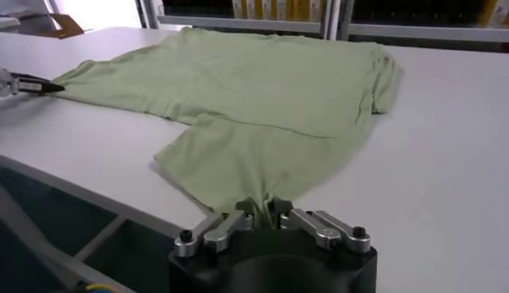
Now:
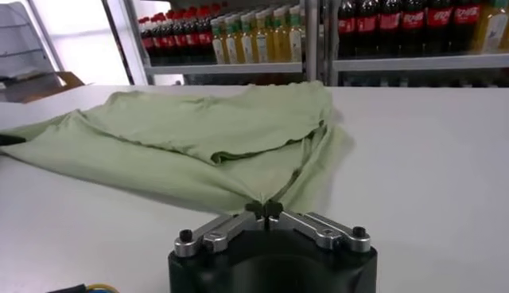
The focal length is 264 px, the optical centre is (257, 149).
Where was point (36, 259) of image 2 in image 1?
[161, 144]
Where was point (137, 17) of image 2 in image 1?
out of view
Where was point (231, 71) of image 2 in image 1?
[247, 26]
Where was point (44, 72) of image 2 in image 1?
[38, 13]
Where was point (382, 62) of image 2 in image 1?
[395, 29]
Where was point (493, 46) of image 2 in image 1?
[498, 21]
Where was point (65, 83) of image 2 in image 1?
[60, 27]
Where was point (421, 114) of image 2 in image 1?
[437, 68]
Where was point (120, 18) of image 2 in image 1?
out of view
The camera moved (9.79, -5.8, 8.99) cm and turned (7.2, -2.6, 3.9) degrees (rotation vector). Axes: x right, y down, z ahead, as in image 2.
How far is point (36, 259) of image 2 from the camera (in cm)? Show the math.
Match in image 1: (161, 144)
Lens distortion: small
Corrected for the turn = (161, 144) rotated by (-7.2, 2.6, -3.9) degrees = (175, 183)
Shift in x = 175 - 36 = 139 px
Pixels from centre = 175 - 257 = -82 px
Depth = (focal length · move right - pixels from centre · move ahead) / shift = (264 · 9.79 - (-82) · 8.99) / 139 = (2584.56 - (-737.18)) / 139 = 3321.74 / 139 = 23.9 cm
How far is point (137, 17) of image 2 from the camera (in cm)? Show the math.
Match in image 1: out of view, so can't triangulate
Depth ≈ 206.2 cm
